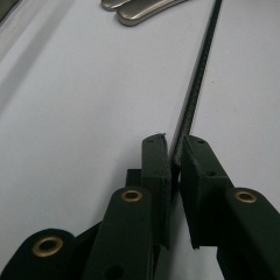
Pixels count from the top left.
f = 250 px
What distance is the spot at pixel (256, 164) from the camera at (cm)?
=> about 12 cm
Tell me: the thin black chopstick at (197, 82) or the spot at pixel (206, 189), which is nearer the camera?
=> the spot at pixel (206, 189)
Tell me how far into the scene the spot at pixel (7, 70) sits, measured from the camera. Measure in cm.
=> about 14 cm
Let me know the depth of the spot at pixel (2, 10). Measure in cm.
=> about 15 cm
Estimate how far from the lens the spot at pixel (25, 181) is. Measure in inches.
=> about 4 in
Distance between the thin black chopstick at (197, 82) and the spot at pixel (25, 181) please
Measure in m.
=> about 0.10 m
